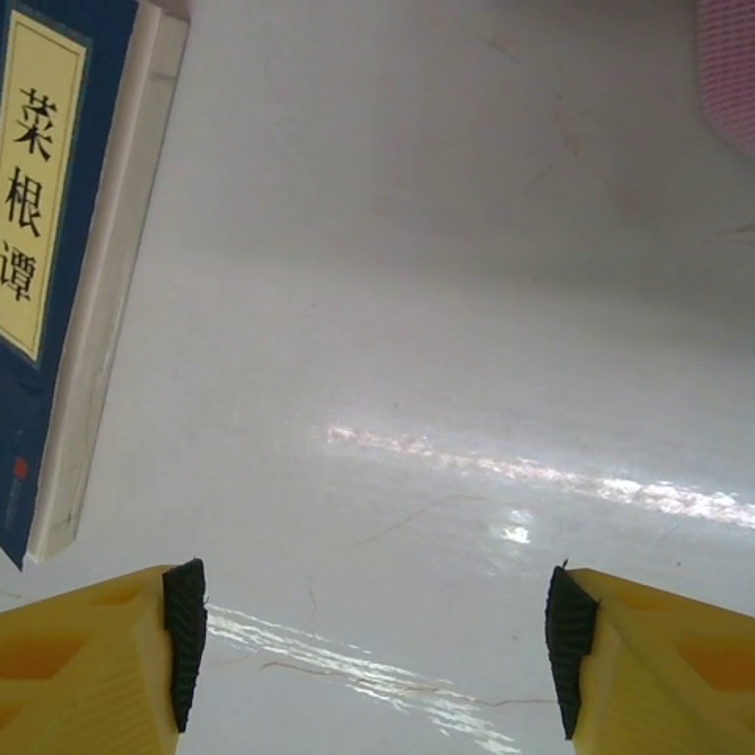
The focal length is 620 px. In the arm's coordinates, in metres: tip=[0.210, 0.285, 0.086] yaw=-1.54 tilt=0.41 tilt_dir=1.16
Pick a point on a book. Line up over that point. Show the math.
Book: pixel (19, 114)
Where the gripper would land: (477, 436)
Gap right in the image ≈ -0.128 m
Gap up in the image ≈ 0.080 m
Image right, in the arm's axes = (cos(yaw), sin(yaw)) = (cos(-1.54), sin(-1.54)) = (0.031, -1.000)
Image up, in the arm's axes = (-sin(yaw), cos(yaw)) = (1.000, 0.031)
Move = gap right * image right + gap up * image up = -0.128 * (0.031, -1.000) + 0.080 * (1.000, 0.031) = (0.076, 0.130) m
New position = tip + move = (0.210, 0.285) + (0.076, 0.130) = (0.286, 0.415) m
Length of the move = sqrt(0.076^2 + 0.130^2) = 0.151 m
Lined up to begin with (within 0.02 m)? 0.151 >= 0.02, so no
